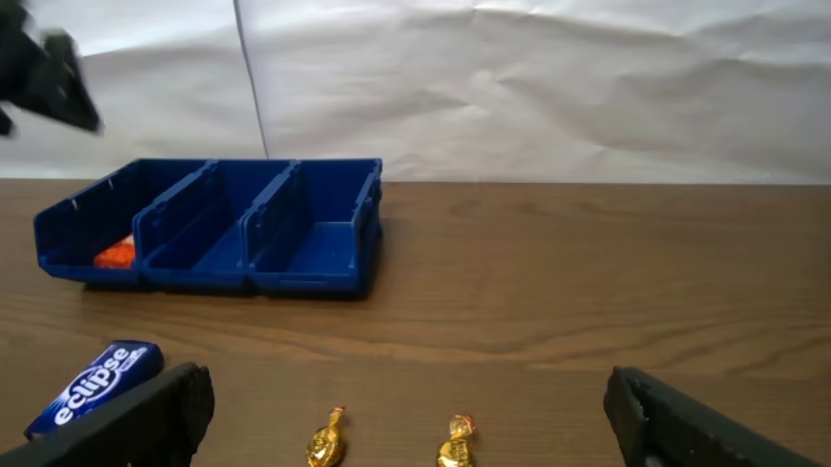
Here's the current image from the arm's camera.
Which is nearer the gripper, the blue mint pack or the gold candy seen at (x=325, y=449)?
gold candy
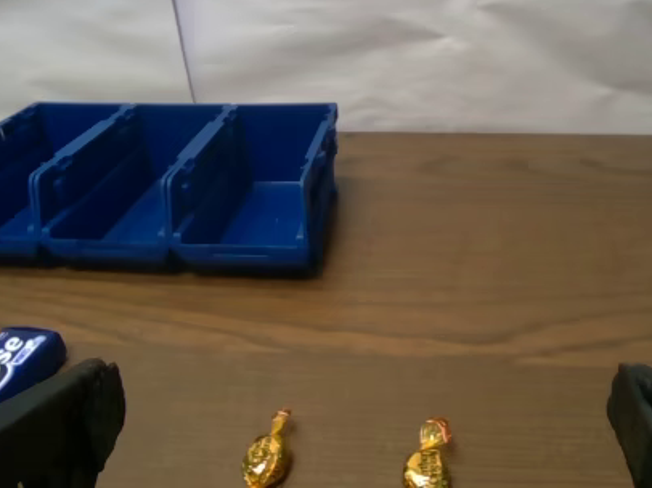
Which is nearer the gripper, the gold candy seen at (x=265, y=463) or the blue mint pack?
gold candy
